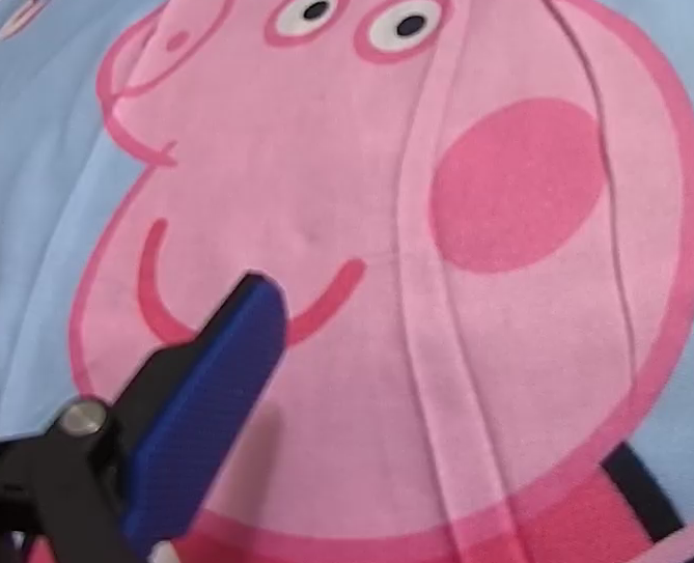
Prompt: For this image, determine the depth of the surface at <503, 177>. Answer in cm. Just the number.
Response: 14.4

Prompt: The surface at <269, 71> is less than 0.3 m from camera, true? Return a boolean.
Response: true

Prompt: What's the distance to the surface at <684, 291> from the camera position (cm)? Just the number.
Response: 11.2

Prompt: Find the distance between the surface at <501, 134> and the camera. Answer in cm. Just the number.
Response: 15.0

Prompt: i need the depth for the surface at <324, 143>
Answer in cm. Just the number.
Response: 17.5

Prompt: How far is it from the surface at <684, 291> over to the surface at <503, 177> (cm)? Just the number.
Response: 5.1

